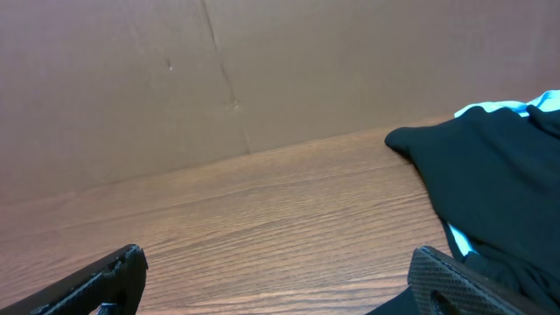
Operator: please estimate depth for the black fabric seen at [485, 157]
Robot: 383 mm from the camera.
Operator: What left-right shift would put the TCP in line with the black fabric seen at [485, 157]?
Robot: It's 281 mm to the right.
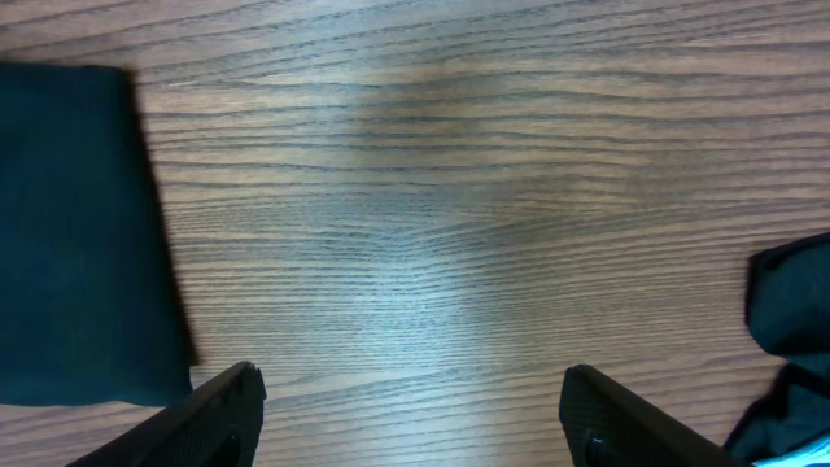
Operator: please estimate depth for the black fabric seen at [94, 332]
Robot: 216 mm from the camera.
Operator: What left-right shift would put the TCP in line with the black fabric seen at [94, 332]?
Robot: It's 165 mm to the left.
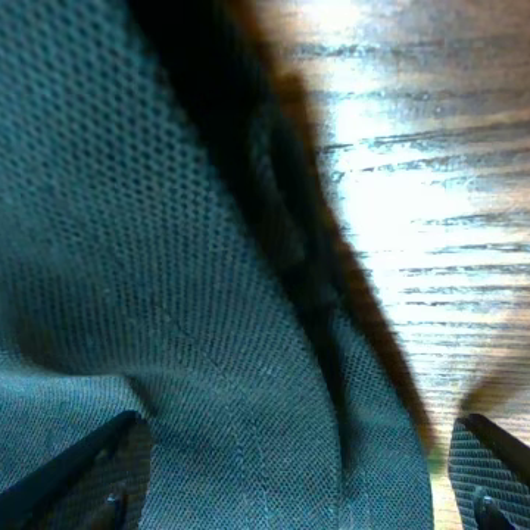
Operator: please estimate depth for the black fabric seen at [83, 274]
Robot: 72 mm from the camera.
Operator: What left-right shift would put the TCP in line with the black fabric seen at [83, 274]?
Robot: It's 33 mm to the left.
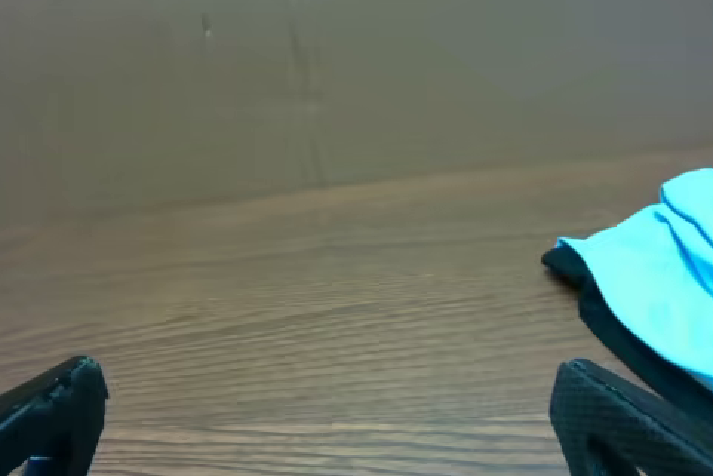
Operator: please estimate depth for the black fabric seen at [666, 378]
Robot: 287 mm from the camera.
Operator: What left-right shift would put the TCP in line with the black fabric seen at [666, 378]?
Robot: It's 203 mm to the right.
